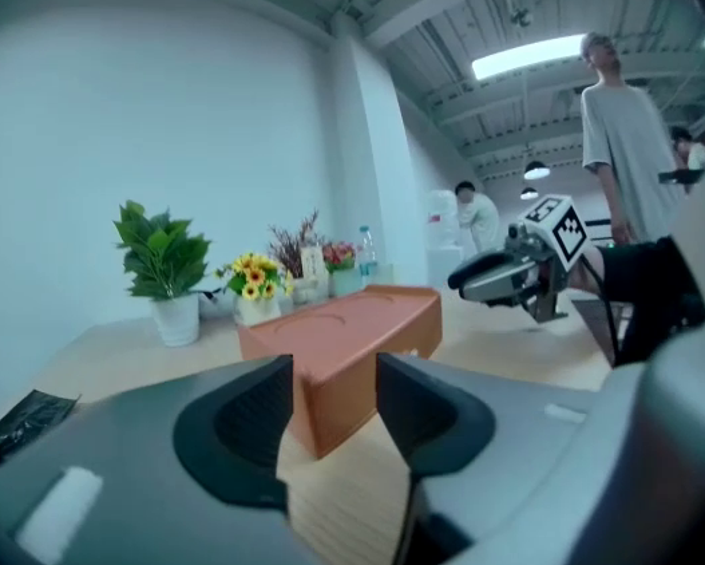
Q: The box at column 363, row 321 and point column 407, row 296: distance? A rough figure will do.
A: 11 centimeters.
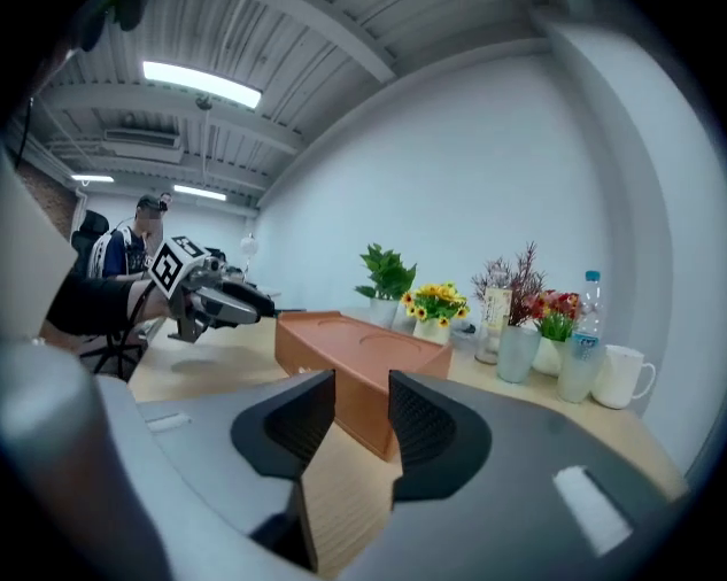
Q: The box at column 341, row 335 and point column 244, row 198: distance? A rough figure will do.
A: 623 centimeters.
